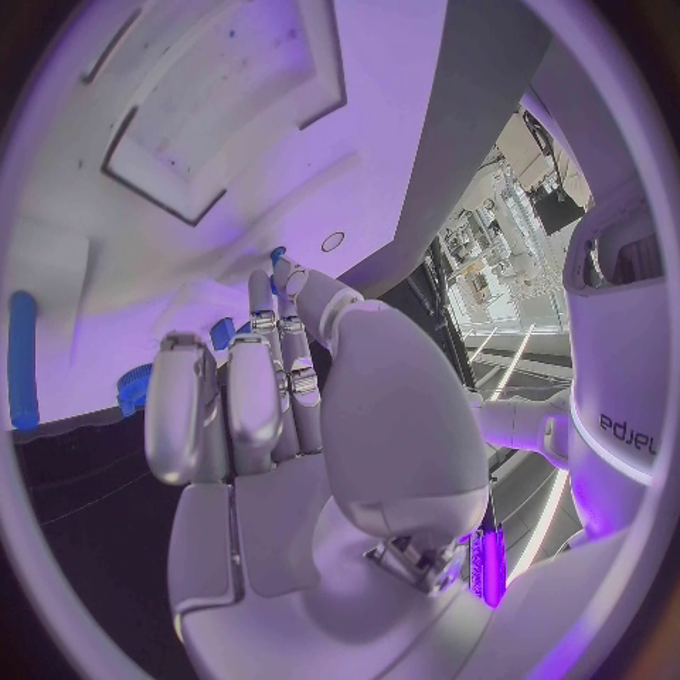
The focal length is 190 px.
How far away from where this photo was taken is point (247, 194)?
7.7cm

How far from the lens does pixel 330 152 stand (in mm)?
83

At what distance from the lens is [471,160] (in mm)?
150

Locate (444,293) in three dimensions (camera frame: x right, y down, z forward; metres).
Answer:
(0.401, -0.132, 0.621)

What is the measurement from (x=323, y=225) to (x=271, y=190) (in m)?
0.06

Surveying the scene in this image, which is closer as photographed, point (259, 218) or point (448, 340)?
point (259, 218)

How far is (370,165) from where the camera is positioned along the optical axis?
0.11m

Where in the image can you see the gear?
(135, 386)

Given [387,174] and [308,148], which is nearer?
[308,148]

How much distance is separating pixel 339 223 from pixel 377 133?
69mm

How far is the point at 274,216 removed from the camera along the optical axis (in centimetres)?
10.0

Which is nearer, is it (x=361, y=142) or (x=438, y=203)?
(x=361, y=142)

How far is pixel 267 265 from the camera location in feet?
0.45

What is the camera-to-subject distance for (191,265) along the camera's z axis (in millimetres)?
91

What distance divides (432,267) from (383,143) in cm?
64.2

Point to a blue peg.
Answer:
(21, 359)

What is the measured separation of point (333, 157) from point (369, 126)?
0.03m

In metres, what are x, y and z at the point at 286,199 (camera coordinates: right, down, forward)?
(-0.026, -0.063, 0.095)

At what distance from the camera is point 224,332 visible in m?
0.16
